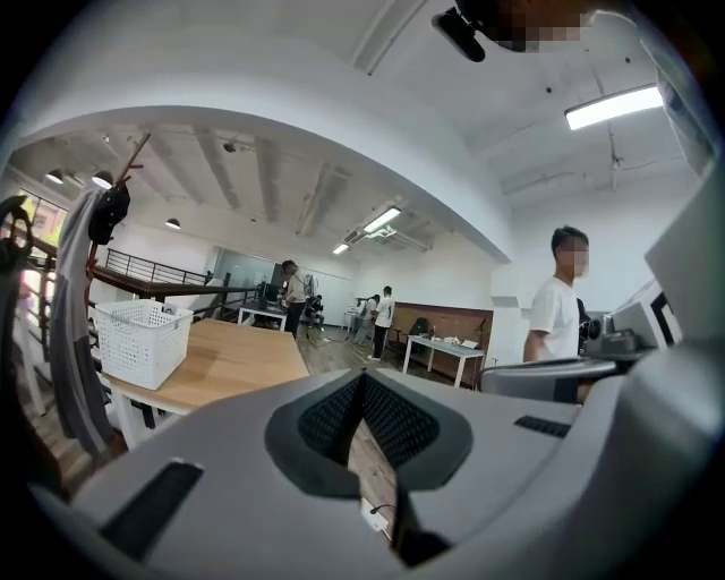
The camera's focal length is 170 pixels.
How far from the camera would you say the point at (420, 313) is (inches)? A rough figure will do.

Somewhere near 153 inches.

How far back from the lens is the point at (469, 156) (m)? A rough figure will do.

Depth: 1.62 metres.

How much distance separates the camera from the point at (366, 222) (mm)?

That's 4305 millimetres.

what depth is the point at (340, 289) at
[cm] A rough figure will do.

Around 642 centimetres.

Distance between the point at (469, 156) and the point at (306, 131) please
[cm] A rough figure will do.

That's roughly 200 centimetres.

